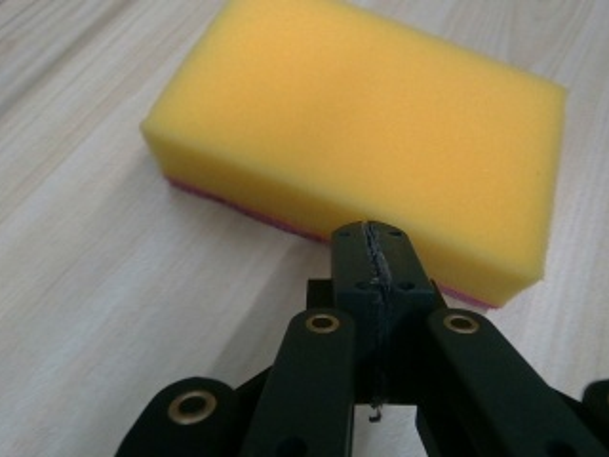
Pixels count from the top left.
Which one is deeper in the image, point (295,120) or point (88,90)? point (88,90)
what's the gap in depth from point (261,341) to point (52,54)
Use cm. 3.4
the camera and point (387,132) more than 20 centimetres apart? no
